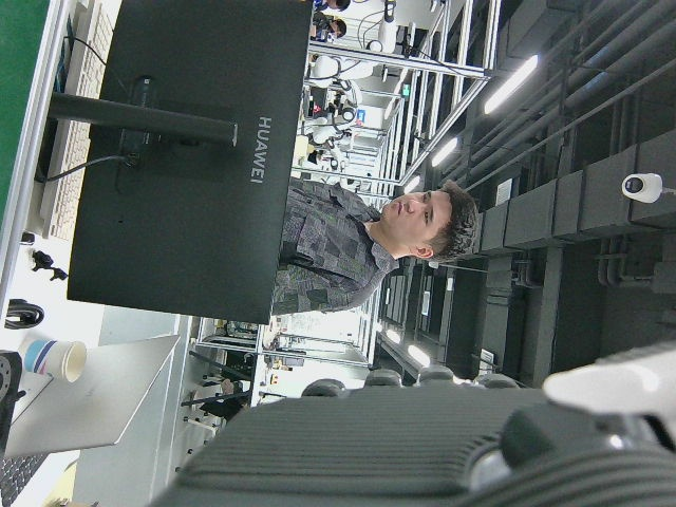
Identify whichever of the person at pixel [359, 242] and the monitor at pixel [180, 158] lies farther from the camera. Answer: the person
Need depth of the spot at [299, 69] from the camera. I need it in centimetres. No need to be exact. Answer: 80 cm
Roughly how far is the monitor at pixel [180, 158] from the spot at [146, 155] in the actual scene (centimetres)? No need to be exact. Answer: 5 cm
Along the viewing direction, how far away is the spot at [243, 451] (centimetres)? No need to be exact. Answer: 9 cm
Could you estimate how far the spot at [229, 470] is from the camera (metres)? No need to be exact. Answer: 0.09 m
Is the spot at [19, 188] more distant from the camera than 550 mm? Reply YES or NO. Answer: NO
